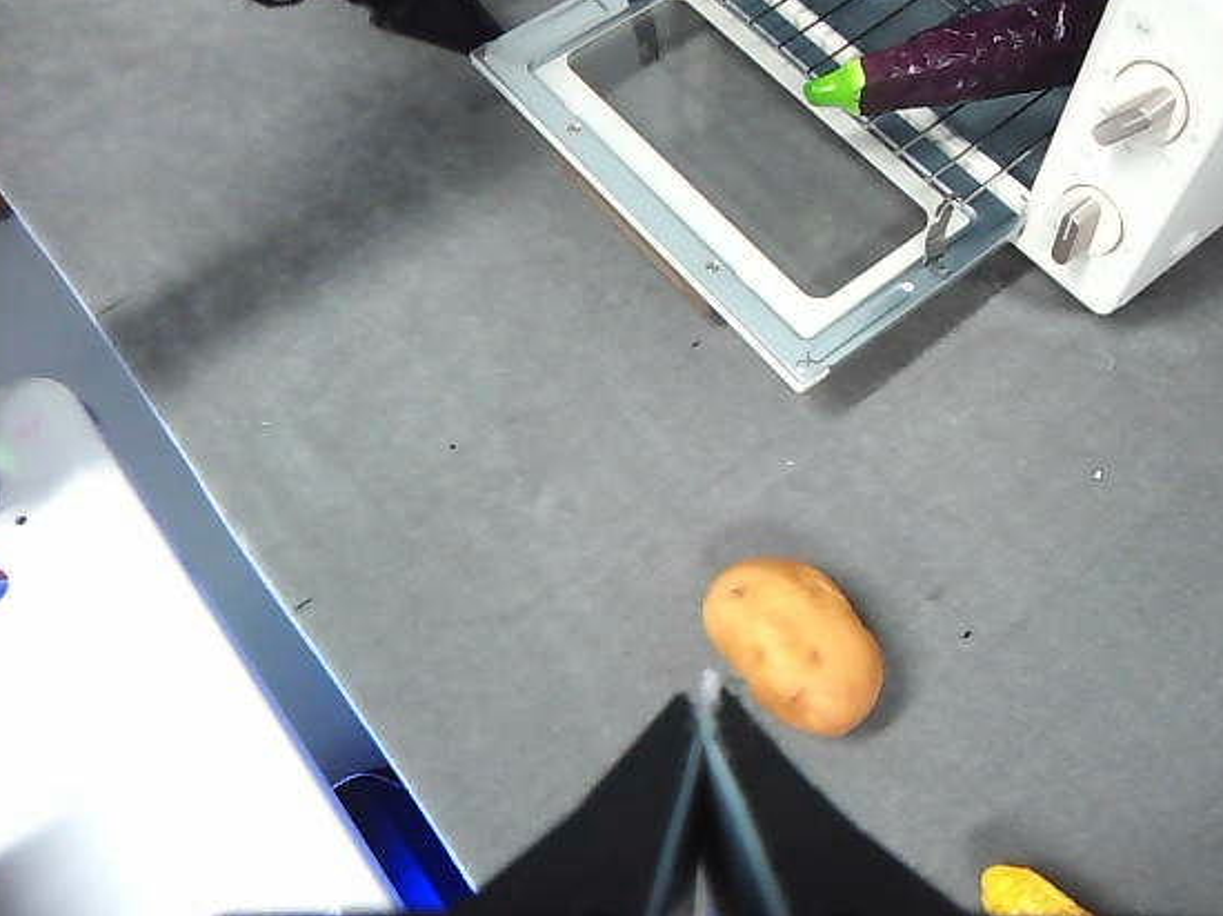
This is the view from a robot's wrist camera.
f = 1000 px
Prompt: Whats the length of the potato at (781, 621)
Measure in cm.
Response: 9.0 centimetres

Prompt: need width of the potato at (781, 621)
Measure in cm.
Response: 5.8 centimetres

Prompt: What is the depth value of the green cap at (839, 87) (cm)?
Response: 50.1 centimetres

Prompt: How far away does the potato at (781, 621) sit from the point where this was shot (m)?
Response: 0.441 metres

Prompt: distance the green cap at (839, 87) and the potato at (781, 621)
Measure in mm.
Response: 269 millimetres

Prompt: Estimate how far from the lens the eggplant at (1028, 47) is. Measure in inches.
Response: 19.1 inches

